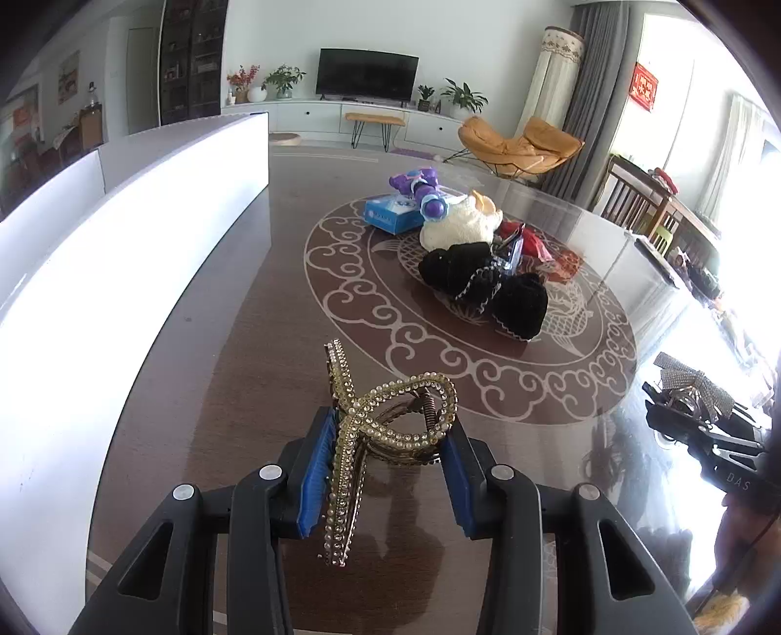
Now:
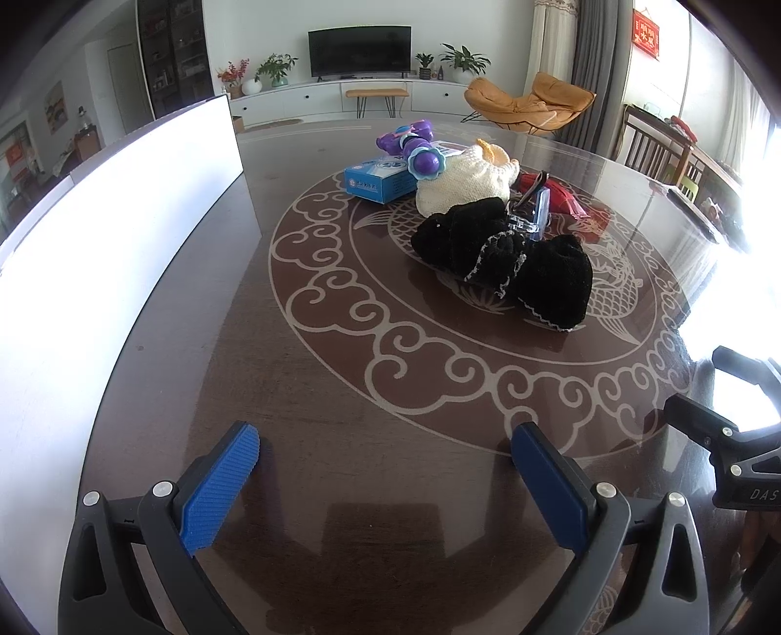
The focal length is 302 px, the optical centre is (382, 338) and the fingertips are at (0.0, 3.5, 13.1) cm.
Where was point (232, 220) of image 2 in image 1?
[258, 227]
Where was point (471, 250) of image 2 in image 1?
[463, 277]
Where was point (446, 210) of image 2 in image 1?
[447, 247]
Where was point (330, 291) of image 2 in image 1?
[357, 295]
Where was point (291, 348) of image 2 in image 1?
[329, 331]
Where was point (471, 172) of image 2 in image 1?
[466, 219]
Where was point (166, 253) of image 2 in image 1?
[207, 246]
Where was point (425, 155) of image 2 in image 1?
[434, 202]
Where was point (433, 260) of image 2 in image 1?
[433, 282]
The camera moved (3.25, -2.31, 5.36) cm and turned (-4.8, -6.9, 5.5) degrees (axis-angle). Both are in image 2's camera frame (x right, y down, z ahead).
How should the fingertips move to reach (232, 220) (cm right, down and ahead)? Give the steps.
Same point in image 1: (258, 227)
Lens distortion: too large to triangulate
Estimated depth ~ 21.8 cm
Right of the camera ~ -12.7 cm
Down from the camera ~ -10.0 cm
From the fingertips = (right, down, depth) - fingertips = (-12.7, -10.0, 21.8) - (0.0, 3.5, 13.1) = (-12.7, -13.5, 8.7) cm
Would the fingertips close on that exact spot? no
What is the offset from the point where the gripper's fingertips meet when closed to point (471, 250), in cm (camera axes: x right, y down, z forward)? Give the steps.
Same point in image 1: (463, 277)
Lens distortion: small
With the camera's turn undone = (463, 277) rotated by (4.8, 6.9, -5.5) degrees = (498, 237)
Parallax in x = 498 - 471 = 27 px
Pixels from centre = 498 - 382 = 116 px
Depth = (focal length * move right - pixels from centre * move ahead) / parallax = (302 * 3.25 - 116 * 5.36) / 27 = (981.5 - 621.76) / 27 = 359.74 / 27 = 13.3 cm
Right of the camera ~ 4.2 cm
Down from the camera ~ -4.2 cm
From the fingertips = (right, down, depth) - fingertips = (4.2, -4.2, 13.3) - (0.0, 3.5, 13.1) = (4.2, -7.7, 0.2) cm
Would the fingertips close on that exact spot? no
